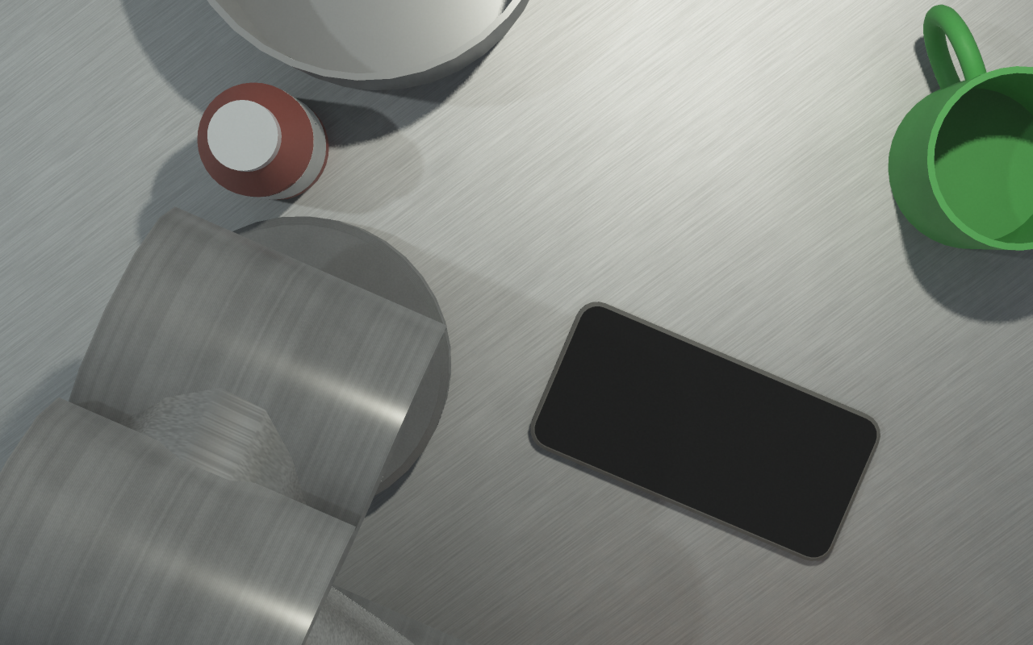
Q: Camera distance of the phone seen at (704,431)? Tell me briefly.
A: That's 96.3 cm.
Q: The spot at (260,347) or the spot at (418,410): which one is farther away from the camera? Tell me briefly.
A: The farther one is the spot at (418,410).
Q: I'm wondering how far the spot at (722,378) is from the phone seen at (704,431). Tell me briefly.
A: About 2.7 cm.
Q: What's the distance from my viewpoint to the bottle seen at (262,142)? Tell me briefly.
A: I'd say 84.6 cm.
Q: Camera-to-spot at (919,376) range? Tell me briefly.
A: Estimated at 97.0 cm.
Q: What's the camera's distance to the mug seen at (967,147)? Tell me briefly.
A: Estimated at 96.1 cm.
